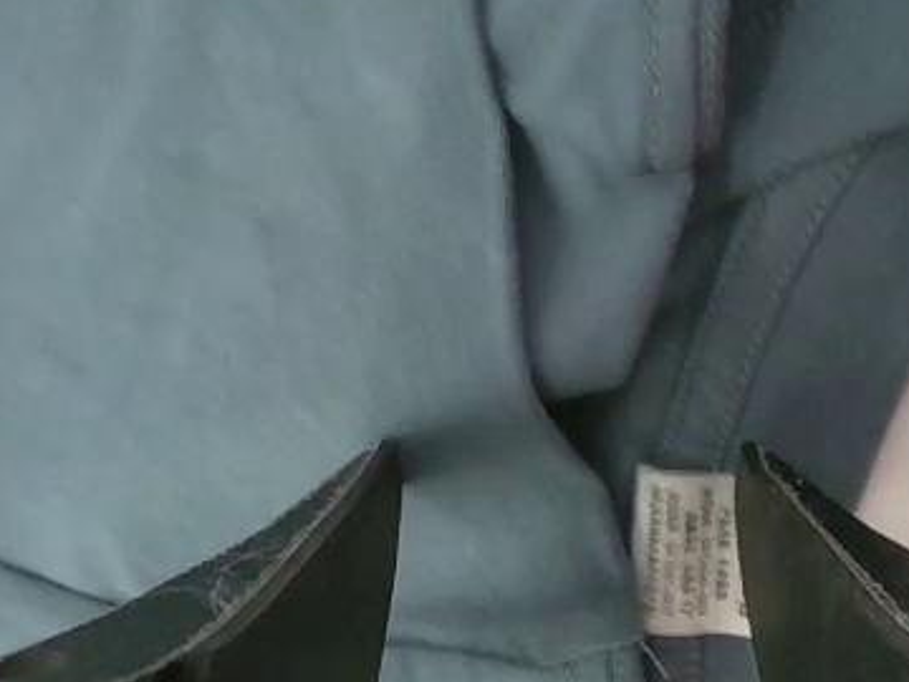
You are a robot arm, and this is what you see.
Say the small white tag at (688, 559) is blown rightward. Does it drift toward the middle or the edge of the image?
the edge
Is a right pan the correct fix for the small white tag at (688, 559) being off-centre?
yes
